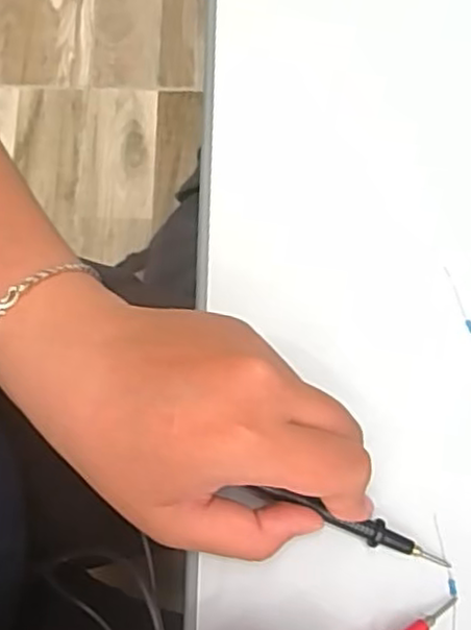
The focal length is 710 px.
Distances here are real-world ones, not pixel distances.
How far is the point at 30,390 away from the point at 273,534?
0.334ft

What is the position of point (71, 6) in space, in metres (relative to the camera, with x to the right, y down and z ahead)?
(-0.245, -0.457, 1.101)

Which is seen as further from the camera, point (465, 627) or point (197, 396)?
point (465, 627)

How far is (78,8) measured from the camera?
1.100 meters

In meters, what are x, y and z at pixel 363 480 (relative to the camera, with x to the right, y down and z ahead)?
(0.044, 0.057, 0.238)

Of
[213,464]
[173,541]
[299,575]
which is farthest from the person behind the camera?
[299,575]

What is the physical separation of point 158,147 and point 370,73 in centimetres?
71.5

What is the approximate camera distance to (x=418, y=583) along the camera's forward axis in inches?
10.62

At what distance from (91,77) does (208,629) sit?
0.943m

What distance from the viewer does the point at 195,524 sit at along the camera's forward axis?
9.72 inches

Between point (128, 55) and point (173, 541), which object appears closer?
point (173, 541)

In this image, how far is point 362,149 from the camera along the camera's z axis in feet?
1.103

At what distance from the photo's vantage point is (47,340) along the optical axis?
0.809ft

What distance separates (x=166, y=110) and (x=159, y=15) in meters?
0.150

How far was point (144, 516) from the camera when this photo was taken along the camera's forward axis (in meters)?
0.244

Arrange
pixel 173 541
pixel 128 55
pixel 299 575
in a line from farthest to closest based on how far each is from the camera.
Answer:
pixel 128 55 → pixel 299 575 → pixel 173 541

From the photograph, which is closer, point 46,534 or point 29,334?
point 29,334

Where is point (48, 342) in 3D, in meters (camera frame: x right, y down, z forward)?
(-0.065, 0.010, 0.246)

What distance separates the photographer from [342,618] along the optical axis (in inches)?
10.52

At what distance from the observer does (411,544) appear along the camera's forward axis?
0.270 meters

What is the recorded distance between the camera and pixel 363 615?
10.50 inches

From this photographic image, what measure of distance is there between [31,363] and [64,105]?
881 mm
